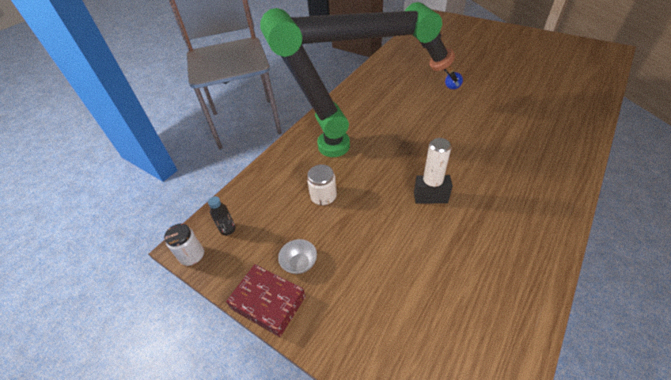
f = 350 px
In camera coordinates, the box located at column 431, row 191 has a depth of 98 centimeters.
The segment joining the surface at column 295, row 157 and the can located at column 437, row 161 has a length of 49 centimeters.
The range from the camera to the bottle located at column 221, row 216 is 93 centimeters.
From the look of it, the surface at column 171, row 118 is 245 centimeters from the camera.
Looking through the camera, the can located at column 437, row 161 is about 89 centimeters away.
Seen from the camera, the jar located at column 183, row 244 lies at a depth of 87 centimeters.
The depth of the surface at column 295, row 157 is 119 centimeters.
The 3D distance between the surface at column 301, row 204 and the jar located at column 183, row 244 comes to 34 centimeters.
